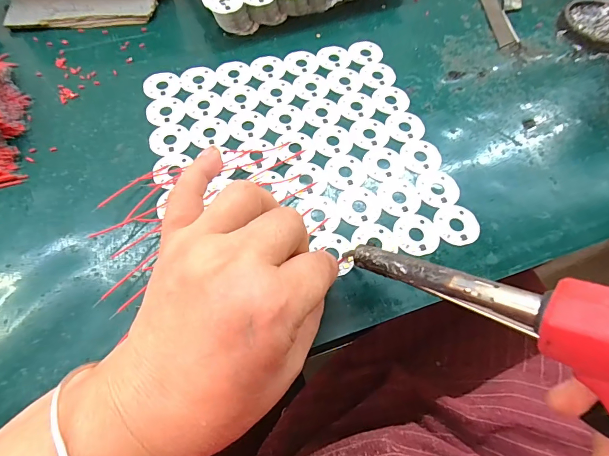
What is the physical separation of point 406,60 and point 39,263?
335 millimetres

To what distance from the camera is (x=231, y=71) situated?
315 mm

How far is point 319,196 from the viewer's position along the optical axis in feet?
0.86

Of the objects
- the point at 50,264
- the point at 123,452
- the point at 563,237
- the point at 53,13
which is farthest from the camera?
the point at 53,13

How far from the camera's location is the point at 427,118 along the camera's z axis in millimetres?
303

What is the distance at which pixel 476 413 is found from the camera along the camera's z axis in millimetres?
287

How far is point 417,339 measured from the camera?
360mm

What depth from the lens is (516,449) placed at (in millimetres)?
281

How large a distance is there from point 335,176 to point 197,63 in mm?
168

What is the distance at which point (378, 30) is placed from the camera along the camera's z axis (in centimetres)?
35.4

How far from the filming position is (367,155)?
0.921 feet

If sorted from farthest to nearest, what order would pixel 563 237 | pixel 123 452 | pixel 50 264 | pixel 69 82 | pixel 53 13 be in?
pixel 53 13 → pixel 69 82 → pixel 563 237 → pixel 50 264 → pixel 123 452

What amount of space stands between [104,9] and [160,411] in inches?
14.56

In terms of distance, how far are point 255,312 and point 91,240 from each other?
156mm

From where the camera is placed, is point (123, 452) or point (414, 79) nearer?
point (123, 452)

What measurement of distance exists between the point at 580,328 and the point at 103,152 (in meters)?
0.30

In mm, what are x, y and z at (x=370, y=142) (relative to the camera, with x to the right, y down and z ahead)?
(52, -67, 287)

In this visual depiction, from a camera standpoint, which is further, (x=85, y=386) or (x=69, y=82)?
(x=69, y=82)

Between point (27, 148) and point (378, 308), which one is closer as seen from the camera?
point (378, 308)

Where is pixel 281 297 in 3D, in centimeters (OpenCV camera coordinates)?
(-1.0, 2.9, 15.1)

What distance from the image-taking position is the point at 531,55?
347 millimetres

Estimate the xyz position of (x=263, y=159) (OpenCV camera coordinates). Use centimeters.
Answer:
(-3.2, -5.2, 27.4)

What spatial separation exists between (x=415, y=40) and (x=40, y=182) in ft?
1.13
